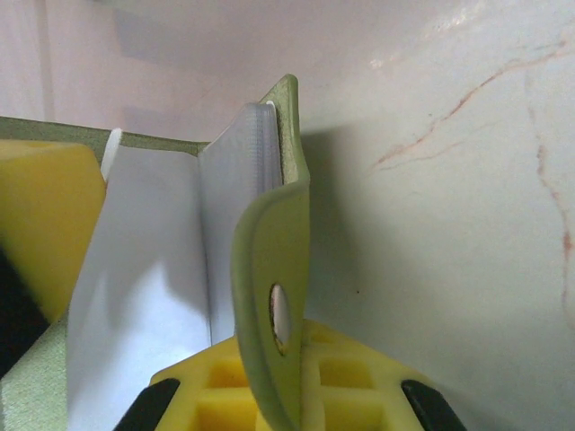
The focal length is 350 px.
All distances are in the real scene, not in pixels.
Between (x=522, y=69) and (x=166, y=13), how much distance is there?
0.194 metres

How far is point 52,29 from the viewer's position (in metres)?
0.560

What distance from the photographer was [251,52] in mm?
136

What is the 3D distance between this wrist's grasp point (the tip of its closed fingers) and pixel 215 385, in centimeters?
2.9

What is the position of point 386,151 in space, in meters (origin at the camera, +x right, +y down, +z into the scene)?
(0.026, -0.017, 0.091)

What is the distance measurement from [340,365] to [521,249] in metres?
0.043

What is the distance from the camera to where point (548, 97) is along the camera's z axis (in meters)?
0.064

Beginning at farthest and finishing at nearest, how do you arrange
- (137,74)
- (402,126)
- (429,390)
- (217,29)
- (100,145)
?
(137,74)
(217,29)
(100,145)
(402,126)
(429,390)

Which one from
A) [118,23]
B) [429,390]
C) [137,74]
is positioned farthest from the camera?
[118,23]

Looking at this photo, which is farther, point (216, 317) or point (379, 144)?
point (216, 317)

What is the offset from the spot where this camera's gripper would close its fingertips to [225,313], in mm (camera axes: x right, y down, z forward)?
(-22, 1, 31)

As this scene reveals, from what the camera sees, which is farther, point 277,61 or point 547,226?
point 277,61

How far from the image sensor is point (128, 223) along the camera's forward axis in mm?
121

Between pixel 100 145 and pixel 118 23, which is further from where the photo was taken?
pixel 118 23

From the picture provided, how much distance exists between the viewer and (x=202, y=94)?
0.170m

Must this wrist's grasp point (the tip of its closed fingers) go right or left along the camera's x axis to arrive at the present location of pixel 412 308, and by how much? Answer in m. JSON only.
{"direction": "right", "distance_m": 0.030}

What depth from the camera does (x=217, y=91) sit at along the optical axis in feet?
0.518

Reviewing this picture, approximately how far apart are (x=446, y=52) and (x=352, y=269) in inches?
2.35

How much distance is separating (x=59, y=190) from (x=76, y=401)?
0.232 feet

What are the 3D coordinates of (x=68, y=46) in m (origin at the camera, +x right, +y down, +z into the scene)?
(-0.283, -0.221, 0.456)

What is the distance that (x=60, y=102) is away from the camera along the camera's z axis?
545 millimetres

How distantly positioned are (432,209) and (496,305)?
0.079 feet

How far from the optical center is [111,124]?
30.6 centimetres

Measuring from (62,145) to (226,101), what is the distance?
0.084 meters

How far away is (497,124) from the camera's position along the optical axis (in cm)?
7.1

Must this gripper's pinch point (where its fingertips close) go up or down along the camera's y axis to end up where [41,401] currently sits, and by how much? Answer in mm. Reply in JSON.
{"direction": "down", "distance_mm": 19}

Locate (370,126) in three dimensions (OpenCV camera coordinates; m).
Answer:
(0.023, -0.024, 0.095)
